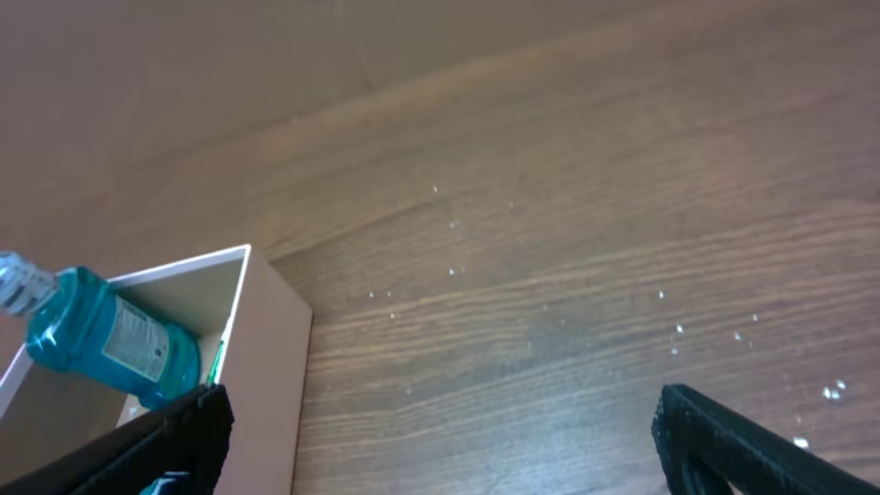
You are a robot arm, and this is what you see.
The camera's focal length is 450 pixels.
(1) How far do I shift left or right to line up with the mouthwash bottle? In cm, please.
Solution: left by 24.7 cm
(2) What forward advance puts the fingertips level with the mouthwash bottle? In cm, please.
Solution: 19.0 cm
